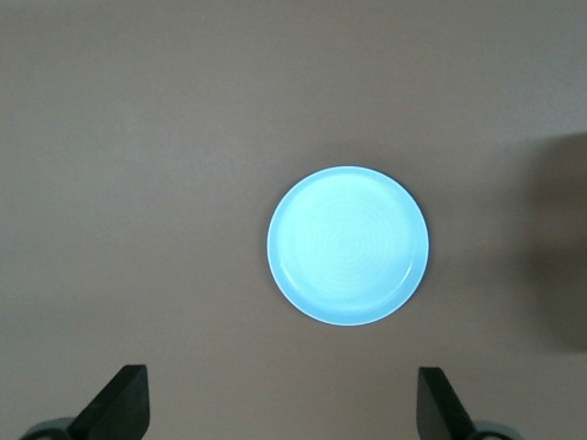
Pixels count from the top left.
### Measure how far the light blue plate @ (x=348, y=232) sits above or below the gripper's centerline in the wrist view. Report lengths in meters.
up 0.014 m

### Is the light blue plate @ (x=348, y=232) on the left or right of the gripper as seen in the photo?
1. left 2. right
2. right

